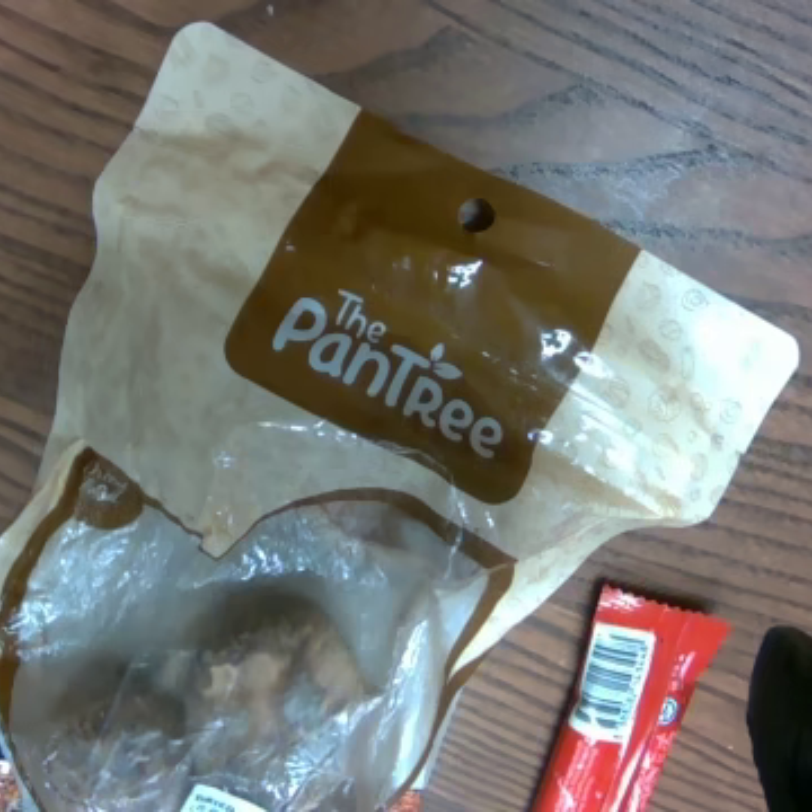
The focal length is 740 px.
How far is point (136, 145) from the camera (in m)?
0.164
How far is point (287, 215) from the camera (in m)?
0.156
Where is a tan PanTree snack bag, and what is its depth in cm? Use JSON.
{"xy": [404, 386], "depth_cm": 15.4}
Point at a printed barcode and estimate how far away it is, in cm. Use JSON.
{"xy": [619, 655], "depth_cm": 18.9}
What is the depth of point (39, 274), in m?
0.178
